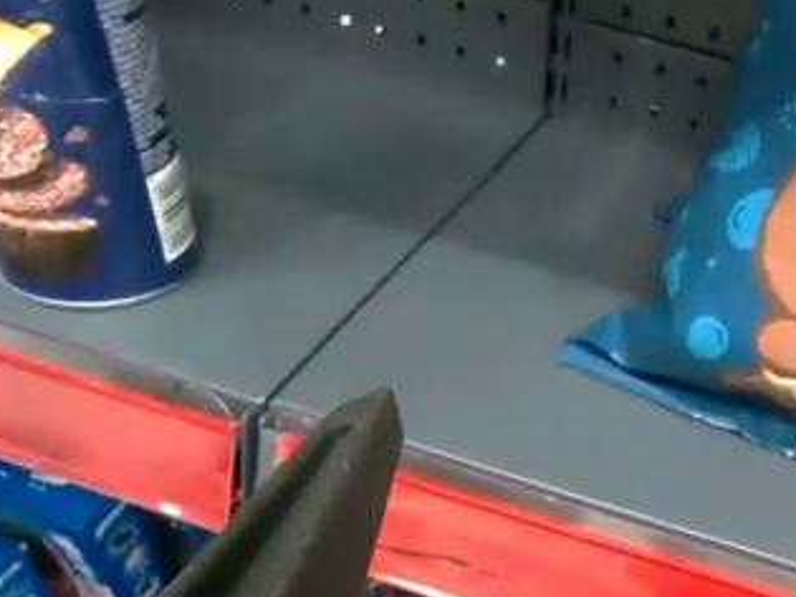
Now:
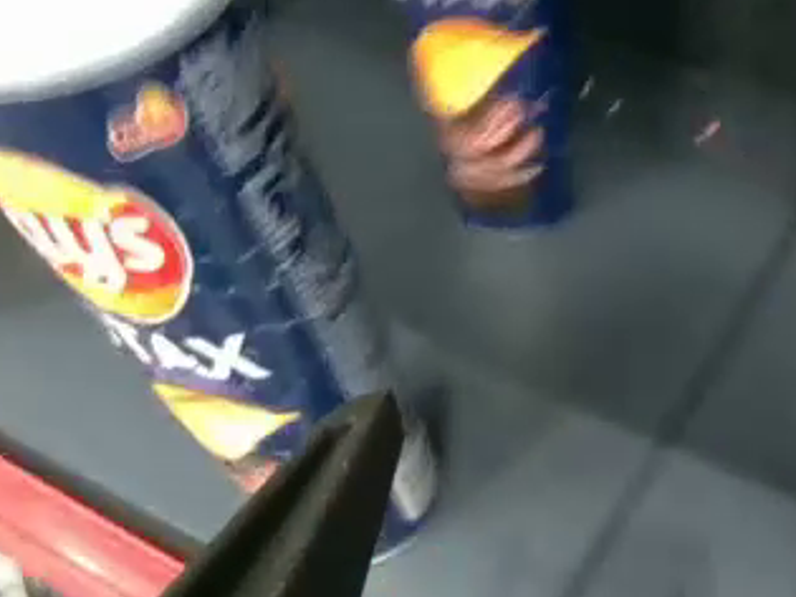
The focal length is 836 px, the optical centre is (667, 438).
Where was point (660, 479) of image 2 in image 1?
[424, 259]
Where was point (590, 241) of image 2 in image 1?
[356, 120]
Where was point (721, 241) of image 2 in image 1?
[477, 125]
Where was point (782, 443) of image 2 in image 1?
[534, 240]
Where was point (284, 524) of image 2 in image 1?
on the gripper
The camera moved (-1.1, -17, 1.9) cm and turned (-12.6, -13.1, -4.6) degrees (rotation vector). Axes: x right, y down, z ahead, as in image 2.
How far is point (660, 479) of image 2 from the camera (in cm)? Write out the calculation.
Match in image 1: (424, 259)
Lens distortion: small
Without the rotation = (424, 259) rotated by (12.6, 13.1, 4.6) degrees = (635, 52)
Shift in y = 52 - 479 = -427 px
Pixels from centre = 52 - 438 = -386 px
Depth = (focal length * move down - pixels from centre * move ahead) / shift = (836 * (-17) - (-386) * 1.9) / (-427) = (-14212 - (-733.4)) / (-427) = -13478.6 / (-427) = 31.6 cm
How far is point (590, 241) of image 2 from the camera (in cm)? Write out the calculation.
Match in image 1: (356, 120)
Lens distortion: small
Without the rotation = (356, 120) rotated by (12.6, 13.1, 4.6) degrees = (572, -107)
Shift in y = -107 - 241 = -348 px
Pixels from centre = -107 - 438 = -545 px
Depth = (focal length * move down - pixels from centre * move ahead) / shift = (836 * (-17) - (-545) * 1.9) / (-348) = (-14212 - (-1035.5)) / (-348) = -13176.5 / (-348) = 37.9 cm
